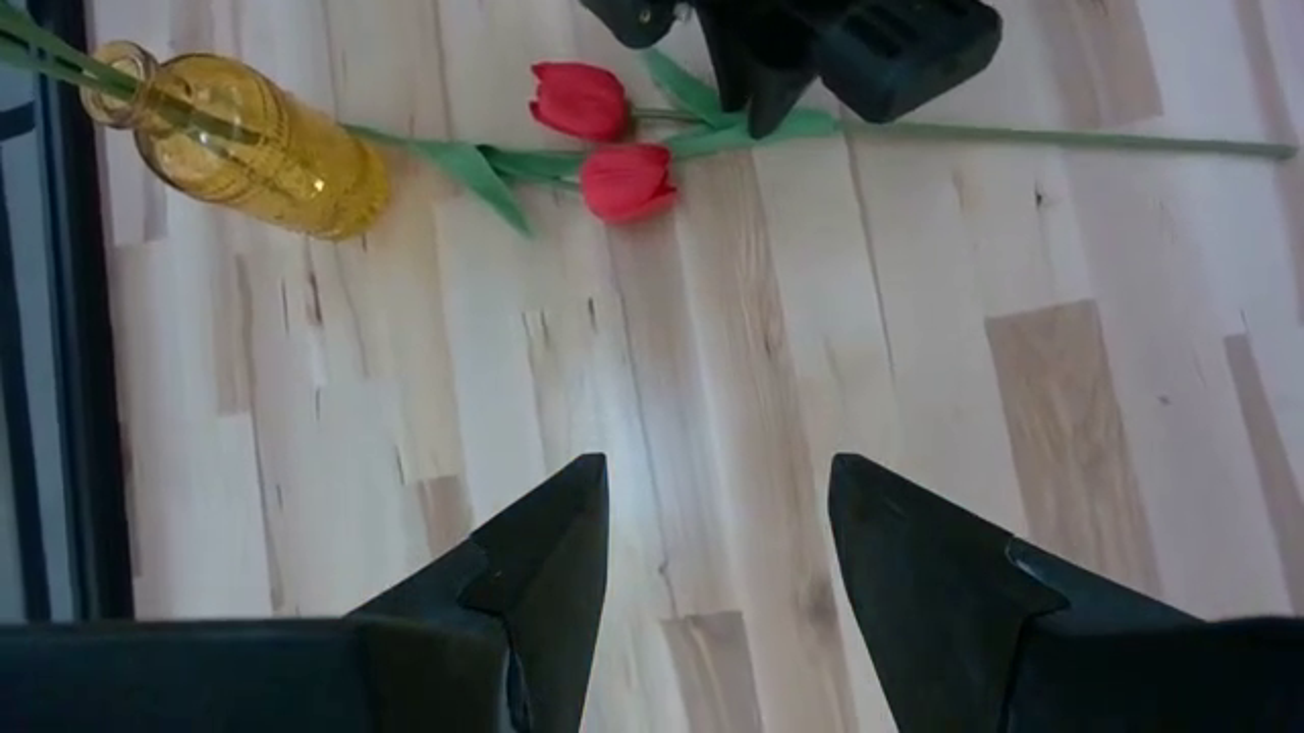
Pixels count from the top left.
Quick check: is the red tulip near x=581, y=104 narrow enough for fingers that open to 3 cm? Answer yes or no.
No.
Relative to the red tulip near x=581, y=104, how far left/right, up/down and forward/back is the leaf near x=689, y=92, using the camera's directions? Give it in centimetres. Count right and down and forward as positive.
(5.3, -0.8, 0.4)
